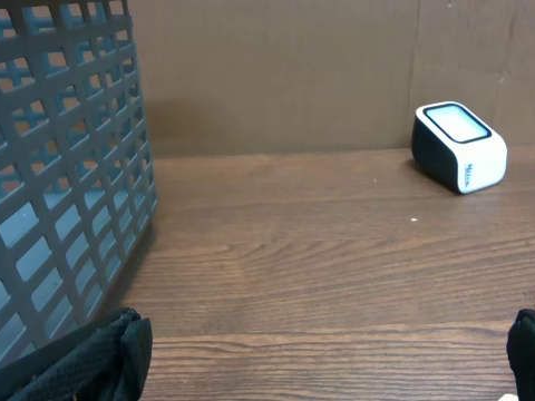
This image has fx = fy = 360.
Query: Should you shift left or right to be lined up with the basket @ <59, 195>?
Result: Left
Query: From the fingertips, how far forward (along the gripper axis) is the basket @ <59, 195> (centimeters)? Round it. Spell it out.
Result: Thirteen centimetres
